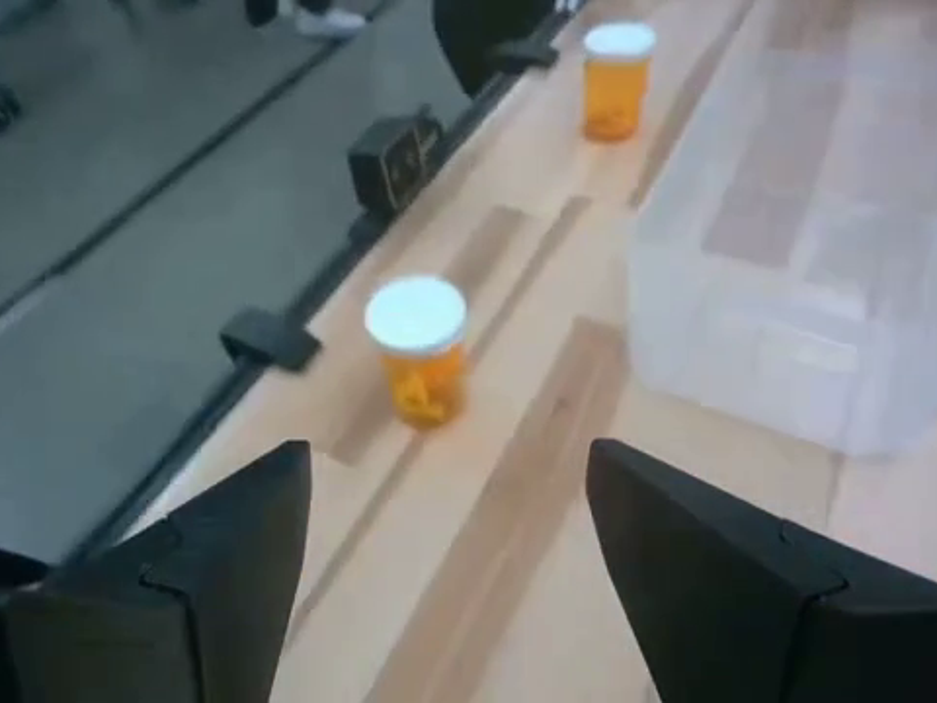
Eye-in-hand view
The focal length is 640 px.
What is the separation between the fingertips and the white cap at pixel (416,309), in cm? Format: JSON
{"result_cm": 17}

